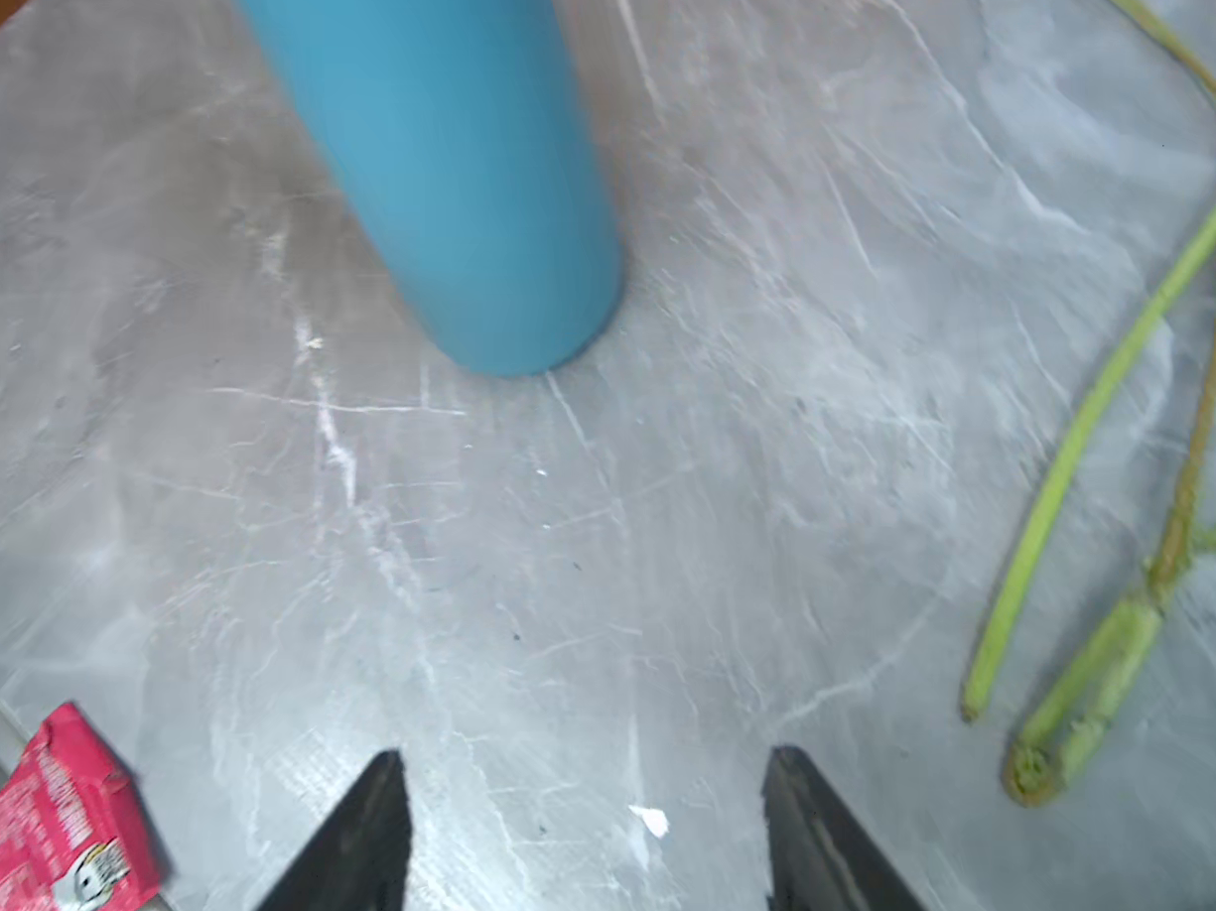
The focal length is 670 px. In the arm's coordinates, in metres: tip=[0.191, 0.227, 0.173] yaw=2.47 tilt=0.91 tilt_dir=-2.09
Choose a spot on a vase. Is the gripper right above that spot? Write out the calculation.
Vase: pixel (443, 83)
Where the gripper would land: (669, 745)
Gap right in the image ≈ -0.039 m
Gap up in the image ≈ 0.148 m
Image right, in the arm's axes = (cos(yaw), sin(yaw)) = (cos(2.47), sin(2.47)) = (-0.783, 0.622)
Image up, in the arm's axes = (-sin(yaw), cos(yaw)) = (-0.622, -0.783)
Move = gap right × image right + gap up × image up = -0.039 × (-0.783, 0.622) + 0.148 × (-0.622, -0.783) = (-0.062, -0.140) m
Target = tip + move = (0.191, 0.227) + (-0.062, -0.140) = (0.129, 0.087) m
Distance to move = √((-0.062)² + (-0.140)²) = 0.153 m
Lined up (within 0.02 m)? 0.153 ≥ 0.02, so no
